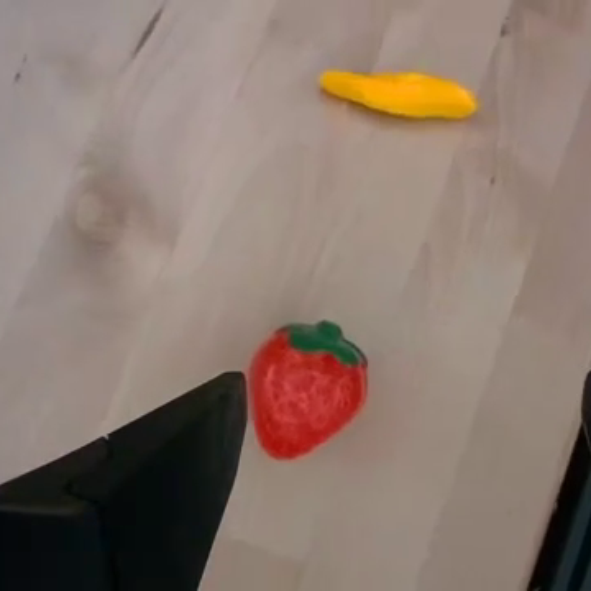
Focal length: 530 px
Q: How far does the hand need to go straight ahead to be even with the red strawberry? (in inches)
A: approximately 2.3 inches
Q: Give the horizontal offset in the image from the fingertips to the red strawberry. (in inches)
A: left 1.0 inches
